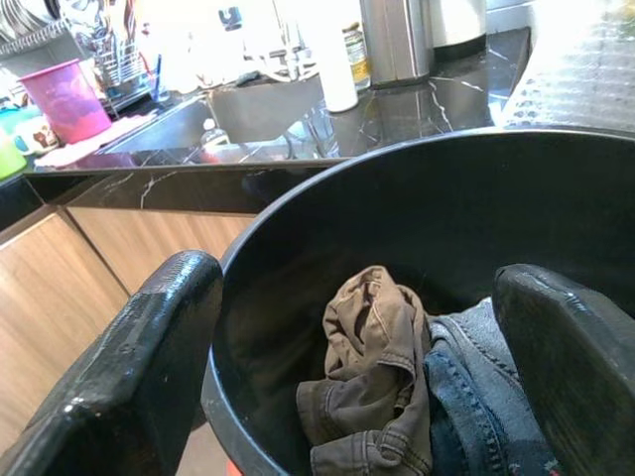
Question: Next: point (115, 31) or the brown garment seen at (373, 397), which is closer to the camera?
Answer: brown garment seen at (373, 397)

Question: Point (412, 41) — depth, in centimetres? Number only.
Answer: 68.3

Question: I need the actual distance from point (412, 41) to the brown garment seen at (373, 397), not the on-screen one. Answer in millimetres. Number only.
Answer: 617

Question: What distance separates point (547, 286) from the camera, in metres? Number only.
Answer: 0.079

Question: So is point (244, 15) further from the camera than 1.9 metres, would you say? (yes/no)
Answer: no

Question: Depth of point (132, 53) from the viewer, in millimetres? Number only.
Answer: 1181

